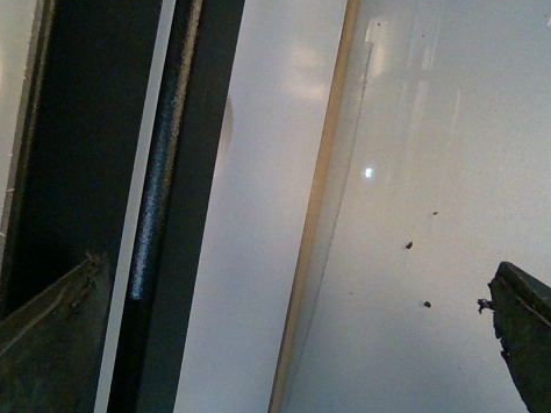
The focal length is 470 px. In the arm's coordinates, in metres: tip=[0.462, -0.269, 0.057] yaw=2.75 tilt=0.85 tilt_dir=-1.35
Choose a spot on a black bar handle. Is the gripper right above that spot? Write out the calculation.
Black bar handle: at (163, 125)
Where the gripper would land: (428, 259)
Offset right in the picture ≈ -0.010 m
Offset up in the picture ≈ 0.027 m
Picture right, in the arm's axes = (cos(yaw), sin(yaw)) = (cos(2.75), sin(2.75)) = (-0.924, 0.382)
Picture up, in the arm's axes = (-sin(yaw), cos(yaw)) = (-0.382, -0.924)
Move = offset right × picture right + offset up × picture up = -0.010 × (-0.924, 0.382) + 0.027 × (-0.382, -0.924) = (-0.001, -0.029) m
New position = tip + move = (0.462, -0.269) + (-0.001, -0.029) = (0.461, -0.298) m
Length of the move = √((-0.001)² + (-0.029)²) = 0.029 m
Lined up (within 0.02 m)? 0.029 ≥ 0.02, so no
